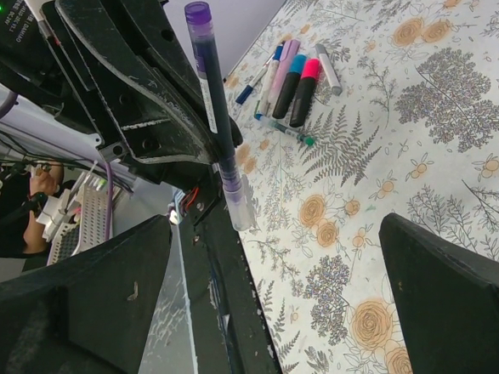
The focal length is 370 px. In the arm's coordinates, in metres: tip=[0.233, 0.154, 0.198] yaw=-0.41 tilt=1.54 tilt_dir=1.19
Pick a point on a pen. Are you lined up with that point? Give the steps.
Pen: pixel (197, 10)
Going straight down, the gripper lands at: (475, 317)
Gap right in the picture ≈ 0.025 m, ignoring height (the point only appears left of the landing spot because of the viewpoint)
Gap up in the picture ≈ 0.050 m
Picture right, in the arm's axes = (cos(yaw), sin(yaw)) = (cos(-0.41), sin(-0.41)) = (0.917, -0.399)
Picture up, in the arm's axes = (-sin(yaw), cos(yaw)) = (0.399, 0.917)
Move = gap right * picture right + gap up * picture up = 0.025 * (0.917, -0.399) + 0.050 * (0.399, 0.917) = (0.043, 0.036) m
Goal = tip + move = (0.233, 0.154) + (0.043, 0.036) = (0.276, 0.190) m
Distance to move = sqrt(0.043^2 + 0.036^2) = 0.056 m
Lined up (within 0.02 m)? 0.056 >= 0.02, so no
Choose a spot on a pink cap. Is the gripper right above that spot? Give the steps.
Pink cap: pixel (312, 65)
Going straight down, the gripper lands at: (475, 317)
Gap right in the picture ≈ -0.104 m
Gap up in the picture ≈ 0.370 m
Picture right, in the arm's axes = (cos(yaw), sin(yaw)) = (cos(-0.41), sin(-0.41)) = (0.917, -0.399)
Picture up, in the arm's axes = (-sin(yaw), cos(yaw)) = (0.399, 0.917)
Move = gap right * picture right + gap up * picture up = -0.104 * (0.917, -0.399) + 0.370 * (0.399, 0.917) = (0.052, 0.381) m
Goal = tip + move = (0.233, 0.154) + (0.052, 0.381) = (0.285, 0.535) m
Distance to move = sqrt(0.052^2 + 0.381^2) = 0.385 m
Lined up (within 0.02 m)? 0.385 >= 0.02, so no
